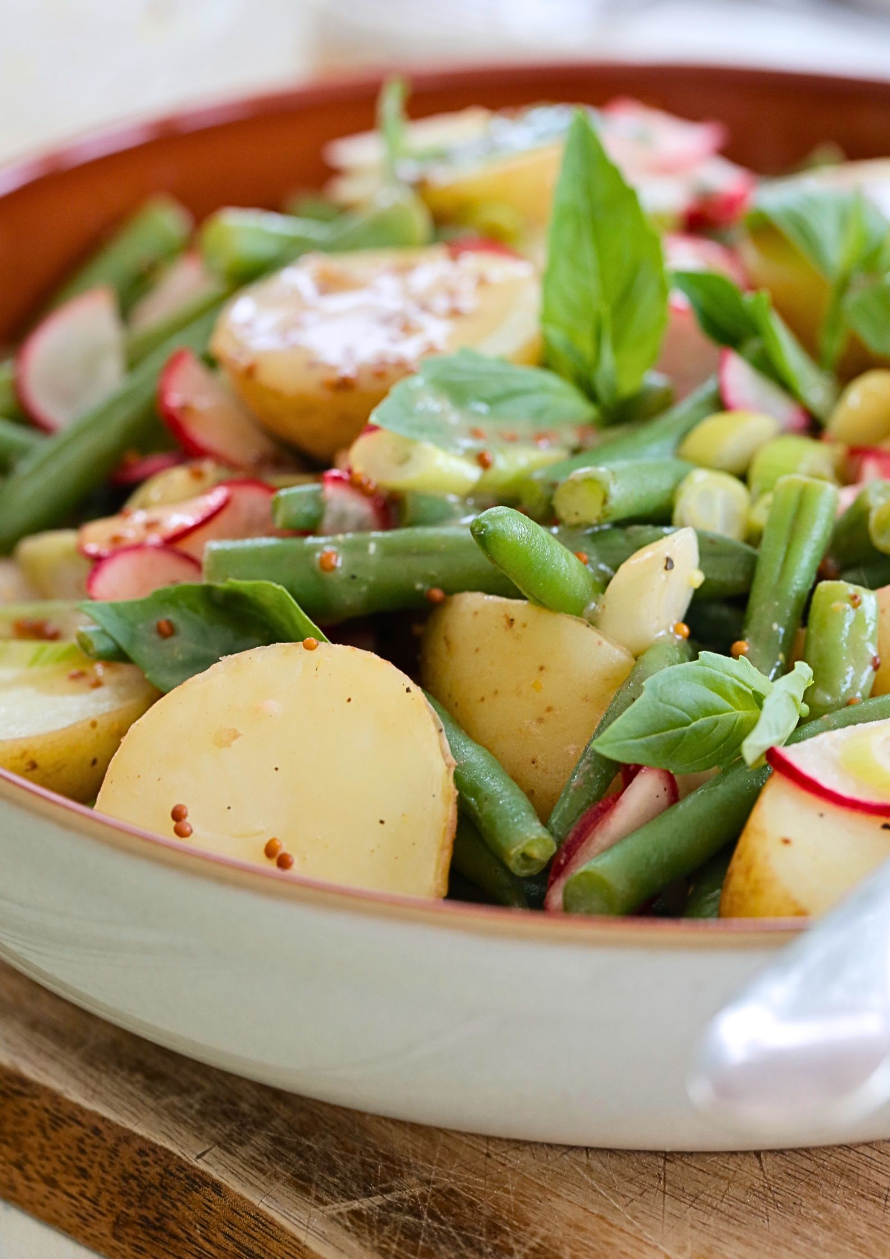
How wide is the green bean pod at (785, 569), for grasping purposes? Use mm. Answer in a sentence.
It's about 8 mm across.
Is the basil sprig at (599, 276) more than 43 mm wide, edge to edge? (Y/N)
N
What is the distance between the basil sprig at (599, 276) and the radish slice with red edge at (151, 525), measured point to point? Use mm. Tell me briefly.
Looks like 77 mm.
